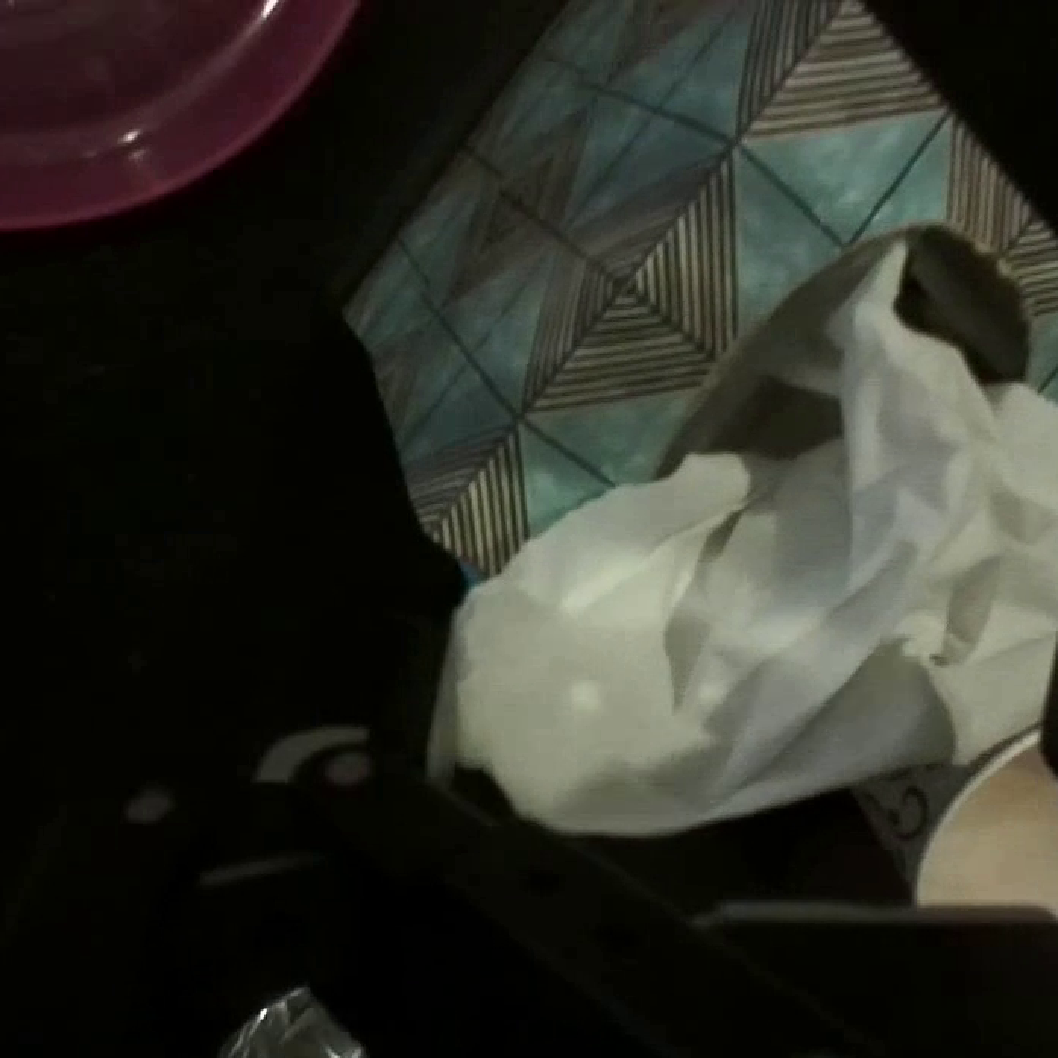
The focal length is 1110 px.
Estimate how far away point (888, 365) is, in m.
0.177
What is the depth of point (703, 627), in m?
0.189
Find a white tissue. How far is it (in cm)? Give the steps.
Location: (767, 632)
Endpoints: (669, 477), (902, 765)
Size in the image = sqrt((902 - 669)**2 + (765 - 477)**2) = 370 px
Physical size ~ 6.4 cm
Distance = focal length * physical size / size in the image = 1110 * 6.4 / 370 = 19.2 cm
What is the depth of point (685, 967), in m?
0.080
